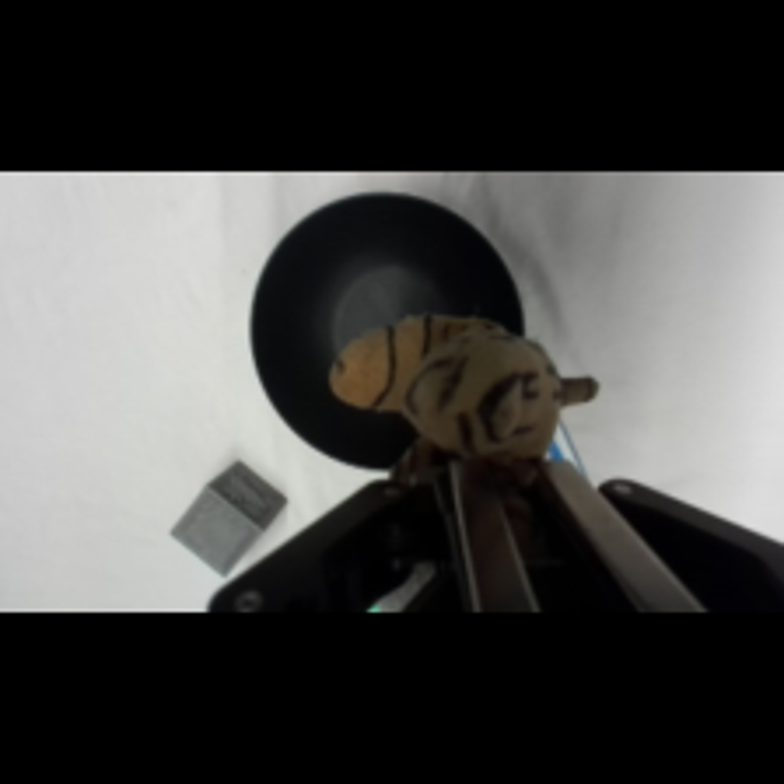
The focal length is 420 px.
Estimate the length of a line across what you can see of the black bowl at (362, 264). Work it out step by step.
Real span ≈ 16.7 cm
Edges: (282, 412), (462, 221)
Apparent span = √((462 - 282)² + (412 - 221)²) = 262 px
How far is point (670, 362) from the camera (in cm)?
30.3
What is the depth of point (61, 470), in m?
0.388
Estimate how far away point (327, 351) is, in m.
0.323
